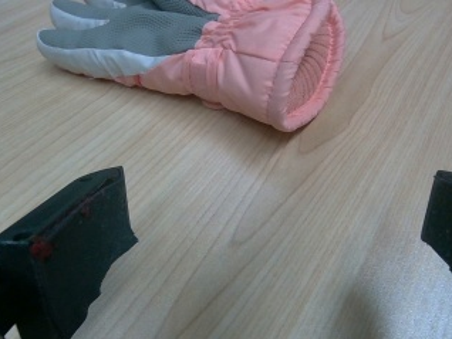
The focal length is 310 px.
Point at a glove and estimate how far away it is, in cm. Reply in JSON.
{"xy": [248, 53], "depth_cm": 14.4}
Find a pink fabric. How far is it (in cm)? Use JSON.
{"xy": [259, 68], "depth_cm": 14.1}
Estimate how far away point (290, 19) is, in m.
0.14
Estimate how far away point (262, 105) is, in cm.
14.5
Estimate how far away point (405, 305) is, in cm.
11.0
